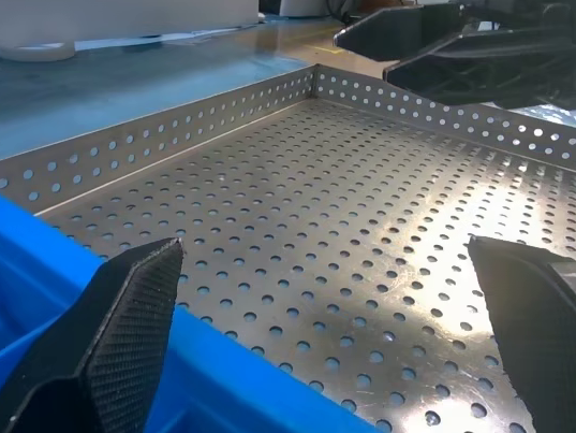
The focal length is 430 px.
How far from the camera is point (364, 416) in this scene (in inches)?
6.32

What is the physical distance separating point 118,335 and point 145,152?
267 mm

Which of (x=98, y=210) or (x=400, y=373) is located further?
(x=98, y=210)

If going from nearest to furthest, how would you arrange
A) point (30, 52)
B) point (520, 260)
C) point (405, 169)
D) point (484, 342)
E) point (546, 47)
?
point (520, 260) → point (546, 47) → point (484, 342) → point (405, 169) → point (30, 52)

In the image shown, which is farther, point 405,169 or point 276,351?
point 405,169

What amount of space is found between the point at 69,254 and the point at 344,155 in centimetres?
27.3

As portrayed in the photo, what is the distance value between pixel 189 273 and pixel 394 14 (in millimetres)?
176

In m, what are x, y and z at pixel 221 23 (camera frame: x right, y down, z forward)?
(-0.123, -0.359, 0.766)

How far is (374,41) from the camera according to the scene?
229 millimetres

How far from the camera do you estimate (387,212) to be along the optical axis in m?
0.294

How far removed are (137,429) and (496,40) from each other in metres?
0.181

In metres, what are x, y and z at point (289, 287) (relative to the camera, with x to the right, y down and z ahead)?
(0.001, 0.037, 0.219)

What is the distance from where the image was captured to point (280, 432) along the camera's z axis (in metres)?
0.100

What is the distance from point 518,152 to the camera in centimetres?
41.0

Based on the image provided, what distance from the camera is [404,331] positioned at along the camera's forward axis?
0.201 m

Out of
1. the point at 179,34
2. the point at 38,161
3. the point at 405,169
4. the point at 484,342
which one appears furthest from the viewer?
the point at 179,34

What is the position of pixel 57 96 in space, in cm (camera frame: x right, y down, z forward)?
(-23.8, -12.4, 42.1)

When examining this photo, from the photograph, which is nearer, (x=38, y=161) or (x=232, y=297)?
(x=232, y=297)

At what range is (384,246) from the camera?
0.259m

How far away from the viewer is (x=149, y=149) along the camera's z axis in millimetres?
316

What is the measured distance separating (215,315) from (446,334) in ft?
0.366

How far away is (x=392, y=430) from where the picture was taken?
0.158 meters

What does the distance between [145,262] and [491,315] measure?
0.077m
